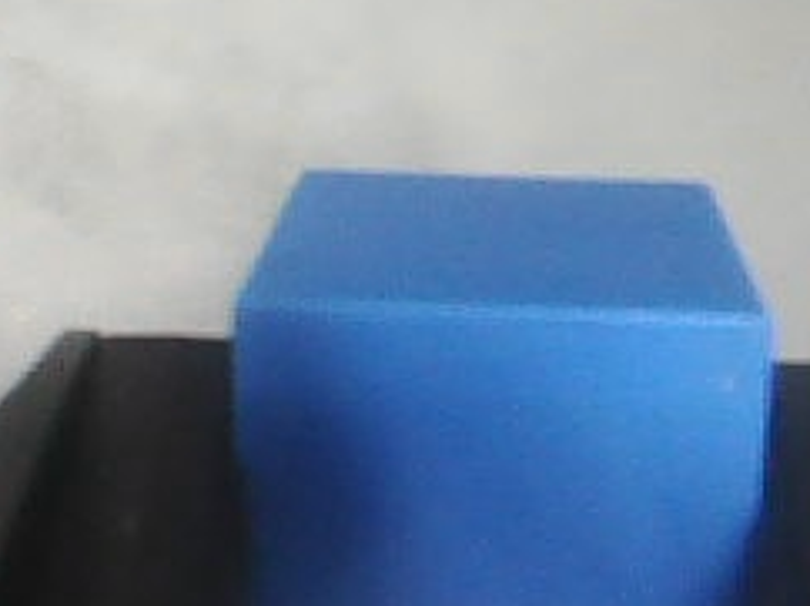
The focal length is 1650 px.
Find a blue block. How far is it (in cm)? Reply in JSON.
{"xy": [503, 383], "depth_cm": 10.3}
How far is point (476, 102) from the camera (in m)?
0.247
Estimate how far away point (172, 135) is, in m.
0.237
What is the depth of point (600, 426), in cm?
10.3
